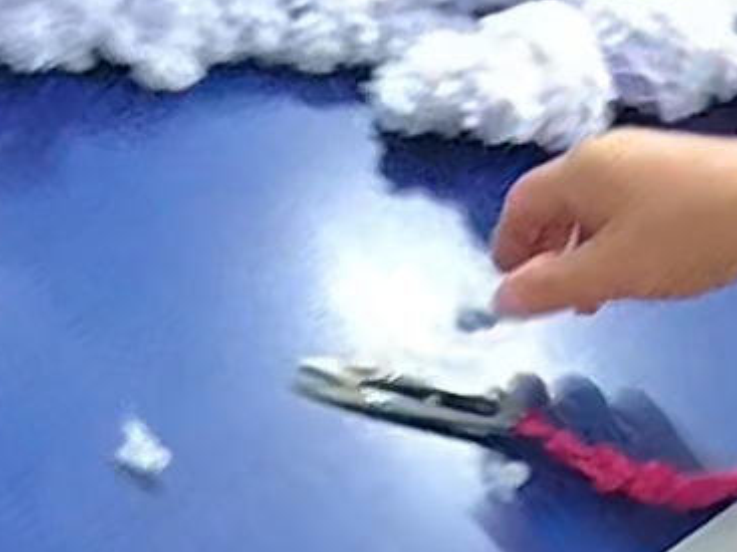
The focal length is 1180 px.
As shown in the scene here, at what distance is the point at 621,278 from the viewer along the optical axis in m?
0.457

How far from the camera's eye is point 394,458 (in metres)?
0.500

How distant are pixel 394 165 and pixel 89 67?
0.658ft

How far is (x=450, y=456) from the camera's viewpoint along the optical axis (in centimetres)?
49.4

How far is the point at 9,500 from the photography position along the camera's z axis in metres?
0.491

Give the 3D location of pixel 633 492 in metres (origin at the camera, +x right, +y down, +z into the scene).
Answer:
(0.110, 0.090, 0.486)

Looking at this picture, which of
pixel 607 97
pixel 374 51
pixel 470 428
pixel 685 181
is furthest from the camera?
pixel 374 51

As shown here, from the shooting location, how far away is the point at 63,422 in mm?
515

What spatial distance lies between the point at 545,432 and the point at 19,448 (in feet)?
0.733

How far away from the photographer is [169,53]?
709 millimetres

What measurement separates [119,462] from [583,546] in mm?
196

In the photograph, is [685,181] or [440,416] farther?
[440,416]

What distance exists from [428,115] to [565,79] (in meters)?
0.075

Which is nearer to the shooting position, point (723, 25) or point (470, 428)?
point (470, 428)

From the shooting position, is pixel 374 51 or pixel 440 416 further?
pixel 374 51

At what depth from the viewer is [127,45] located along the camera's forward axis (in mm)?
702

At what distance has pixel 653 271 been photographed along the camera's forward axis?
450 millimetres

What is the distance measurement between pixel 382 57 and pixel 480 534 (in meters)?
0.329

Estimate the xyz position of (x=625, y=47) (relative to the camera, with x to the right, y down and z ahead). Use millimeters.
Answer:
(143, -127, 652)

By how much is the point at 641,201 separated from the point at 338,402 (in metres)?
0.163

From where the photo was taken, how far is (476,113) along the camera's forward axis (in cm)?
61.6

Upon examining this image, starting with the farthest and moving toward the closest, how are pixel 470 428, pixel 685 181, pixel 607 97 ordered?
1. pixel 607 97
2. pixel 470 428
3. pixel 685 181

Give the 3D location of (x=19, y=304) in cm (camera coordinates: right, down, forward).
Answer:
(-17.2, 1.4, 58.8)
